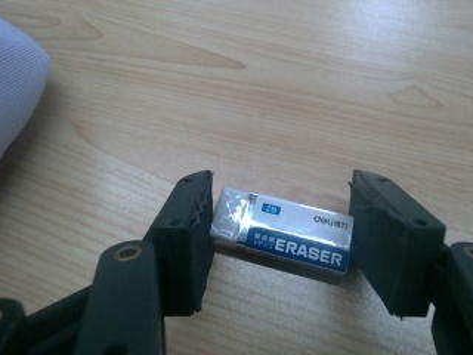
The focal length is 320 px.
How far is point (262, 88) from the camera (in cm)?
13.7
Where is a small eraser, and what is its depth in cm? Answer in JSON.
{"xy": [281, 228], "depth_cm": 8.5}
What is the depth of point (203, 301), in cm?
10.0
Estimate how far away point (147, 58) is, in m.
0.14
